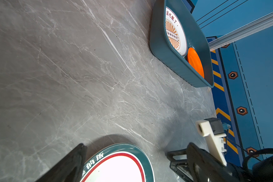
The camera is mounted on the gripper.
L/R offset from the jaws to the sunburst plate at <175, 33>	Right by 153 mm.
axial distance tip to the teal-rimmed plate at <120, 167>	53 mm.
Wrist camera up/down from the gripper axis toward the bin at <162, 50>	Up.
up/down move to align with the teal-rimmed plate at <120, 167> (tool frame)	Down by 123 mm.
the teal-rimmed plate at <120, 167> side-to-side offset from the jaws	Left by 29 mm.
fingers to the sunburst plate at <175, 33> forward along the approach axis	385 mm.
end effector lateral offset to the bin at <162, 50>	Right by 76 mm.
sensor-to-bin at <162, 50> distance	294 mm.
